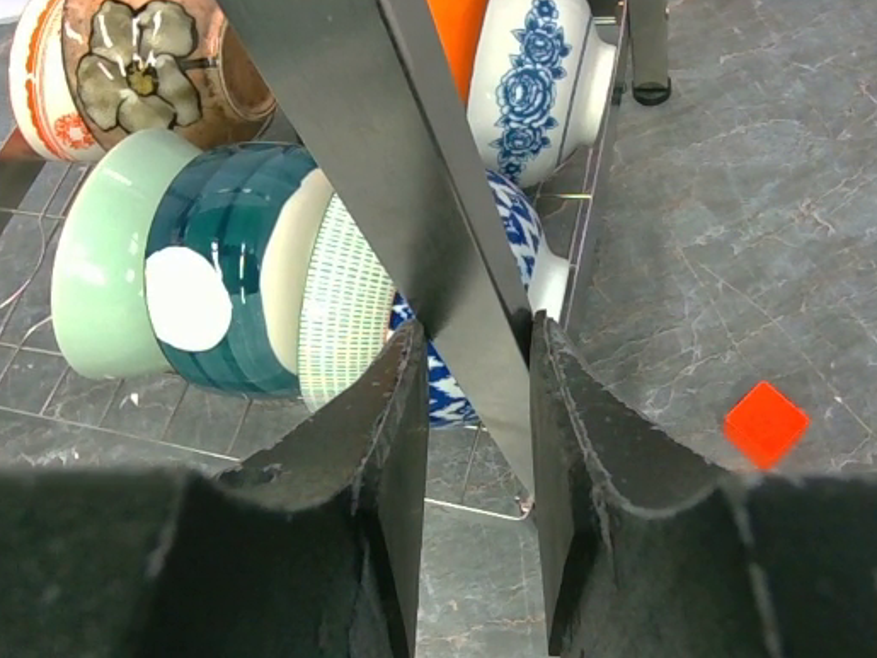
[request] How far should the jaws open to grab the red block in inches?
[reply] 1.1 in.
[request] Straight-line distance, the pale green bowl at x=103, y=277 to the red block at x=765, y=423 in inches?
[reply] 10.8 in.
